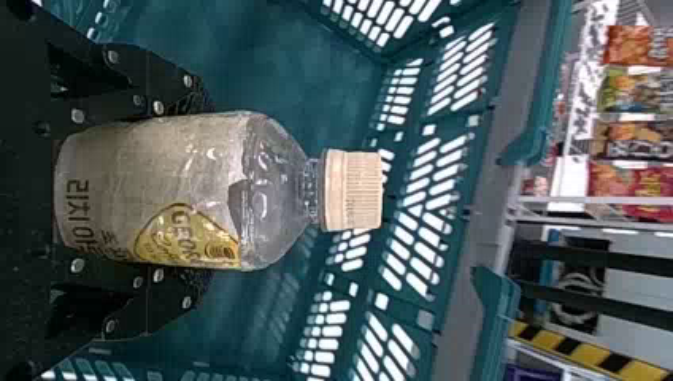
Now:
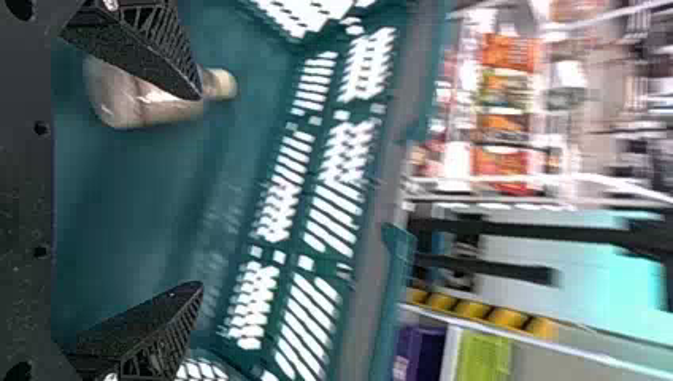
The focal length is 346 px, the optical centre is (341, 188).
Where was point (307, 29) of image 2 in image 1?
[392, 36]
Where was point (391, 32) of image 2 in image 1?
[487, 30]
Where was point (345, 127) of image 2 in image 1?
[434, 145]
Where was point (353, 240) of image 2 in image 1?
[436, 281]
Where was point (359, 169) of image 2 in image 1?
[448, 194]
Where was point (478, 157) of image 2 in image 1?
[602, 174]
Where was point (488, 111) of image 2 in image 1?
[617, 119]
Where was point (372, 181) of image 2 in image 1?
[464, 211]
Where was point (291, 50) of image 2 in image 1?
[378, 61]
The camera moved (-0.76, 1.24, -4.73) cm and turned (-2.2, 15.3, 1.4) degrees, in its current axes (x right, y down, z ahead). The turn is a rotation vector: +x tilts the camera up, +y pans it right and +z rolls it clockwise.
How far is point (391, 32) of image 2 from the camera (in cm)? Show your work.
Match in image 1: (487, 30)
Lens distortion: small
Without the rotation = (487, 30) rotated by (2.2, -15.3, -1.4) degrees = (385, 23)
Parallax in y = 23 - 32 = -9 px, too small to triangulate
Estimated depth ~ 37.9 cm
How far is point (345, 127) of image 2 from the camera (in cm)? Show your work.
Match in image 1: (434, 145)
Lens distortion: small
Without the rotation = (434, 145) rotated by (2.2, -15.3, -1.4) degrees = (339, 132)
Parallax in x = 339 - 345 = -6 px, too small to triangulate
Estimated depth ~ 38.6 cm
